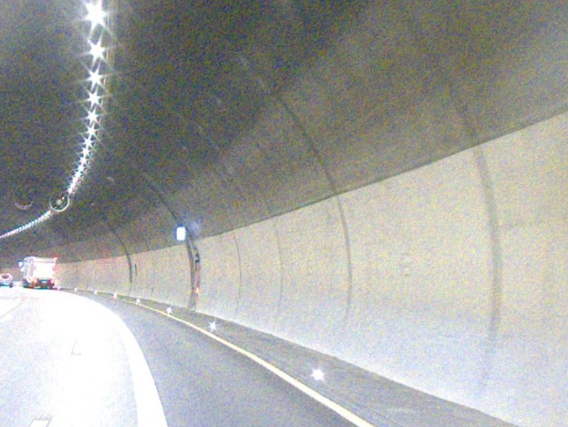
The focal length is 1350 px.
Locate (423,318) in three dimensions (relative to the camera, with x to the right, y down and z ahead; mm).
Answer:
(2034, 1474, 20011)

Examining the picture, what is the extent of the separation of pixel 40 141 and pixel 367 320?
1865 inches

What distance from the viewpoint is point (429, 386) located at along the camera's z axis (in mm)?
18795

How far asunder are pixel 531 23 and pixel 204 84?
20.1 m

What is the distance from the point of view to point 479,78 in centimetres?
1509

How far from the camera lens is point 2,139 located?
226 feet

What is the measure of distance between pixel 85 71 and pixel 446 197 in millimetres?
25309

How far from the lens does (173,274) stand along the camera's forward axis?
242 feet

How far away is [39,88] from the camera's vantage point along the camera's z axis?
49.2m

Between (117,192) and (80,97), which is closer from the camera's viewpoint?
(80,97)

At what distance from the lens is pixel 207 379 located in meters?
20.2

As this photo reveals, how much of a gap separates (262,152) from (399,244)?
11031mm

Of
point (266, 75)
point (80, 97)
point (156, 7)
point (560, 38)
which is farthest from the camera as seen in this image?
point (80, 97)

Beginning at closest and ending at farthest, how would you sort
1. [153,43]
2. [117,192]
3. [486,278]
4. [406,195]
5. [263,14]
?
[486,278], [406,195], [263,14], [153,43], [117,192]

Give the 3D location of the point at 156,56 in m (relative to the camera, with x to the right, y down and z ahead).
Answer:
(-3.12, -3.65, 33.19)

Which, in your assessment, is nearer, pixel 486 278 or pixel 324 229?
pixel 486 278

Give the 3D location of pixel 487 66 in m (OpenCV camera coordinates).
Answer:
(2.16, -1.48, 14.74)

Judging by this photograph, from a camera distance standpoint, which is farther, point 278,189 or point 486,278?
point 278,189

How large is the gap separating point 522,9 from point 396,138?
24.0 ft

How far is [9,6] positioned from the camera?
34298 millimetres

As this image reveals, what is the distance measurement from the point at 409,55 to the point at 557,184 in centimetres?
380

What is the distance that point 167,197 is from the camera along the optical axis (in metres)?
60.3

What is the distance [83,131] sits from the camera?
2335 inches
